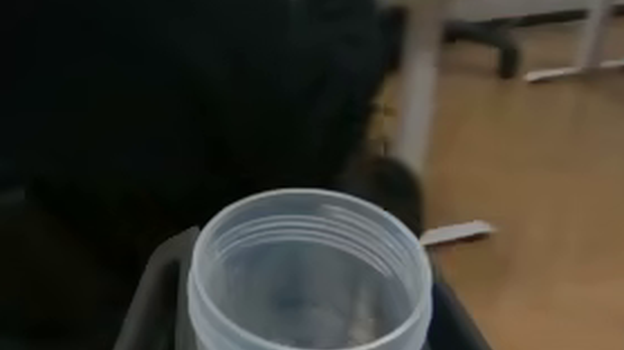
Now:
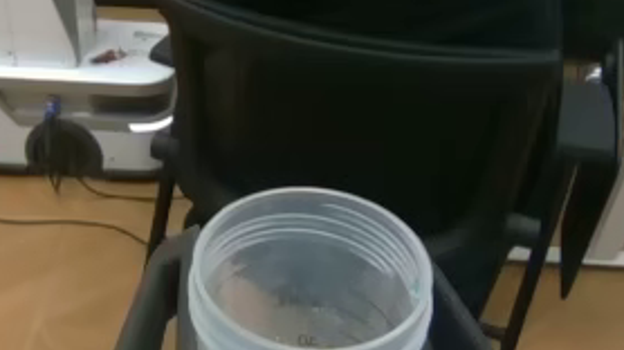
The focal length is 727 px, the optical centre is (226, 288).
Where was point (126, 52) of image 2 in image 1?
out of view
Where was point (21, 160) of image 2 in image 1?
out of view
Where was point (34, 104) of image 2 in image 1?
out of view
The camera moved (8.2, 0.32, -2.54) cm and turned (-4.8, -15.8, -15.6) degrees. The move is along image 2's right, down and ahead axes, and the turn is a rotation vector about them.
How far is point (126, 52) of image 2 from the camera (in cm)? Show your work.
Same point in image 1: out of view, so can't triangulate
Depth by eye ≈ 192.8 cm
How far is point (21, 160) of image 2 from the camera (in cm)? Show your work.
Same point in image 1: out of view, so can't triangulate
Depth by eye ≈ 196.3 cm
